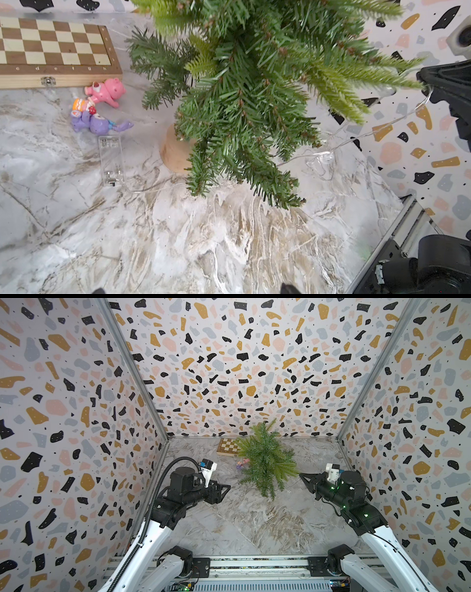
Tell me the distance from the viewpoint to the counter at (10, 237). In centimetres, please. Answer: ~23.7 cm
I want to know how far the spot at pixel (221, 29) is from the camera. In centimetres, please. Answer: ~17.7 cm
Please tell me the depth of the spot at pixel (350, 11) as seen from the camera. In centimetres, please. Answer: ~19.4 cm
